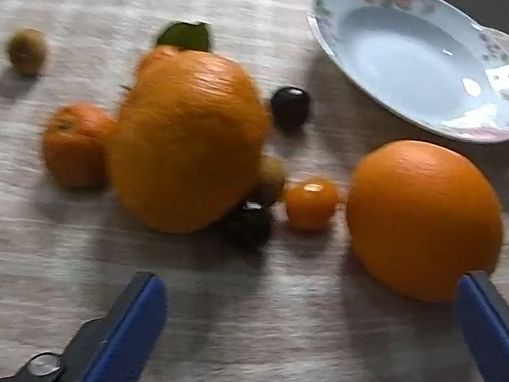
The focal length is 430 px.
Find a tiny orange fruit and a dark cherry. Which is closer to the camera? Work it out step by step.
Tiny orange fruit: at (311, 204), depth ≈ 19.2 cm
Dark cherry: at (291, 107), depth ≈ 23.0 cm
Depths: 19.2 < 23.0
Closer to the camera: tiny orange fruit
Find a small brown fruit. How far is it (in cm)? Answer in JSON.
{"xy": [26, 51], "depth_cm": 19.6}
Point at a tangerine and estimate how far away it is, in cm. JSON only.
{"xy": [75, 145], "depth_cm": 16.3}
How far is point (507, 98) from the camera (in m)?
0.295
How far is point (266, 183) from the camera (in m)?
0.188
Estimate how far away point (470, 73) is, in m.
0.322
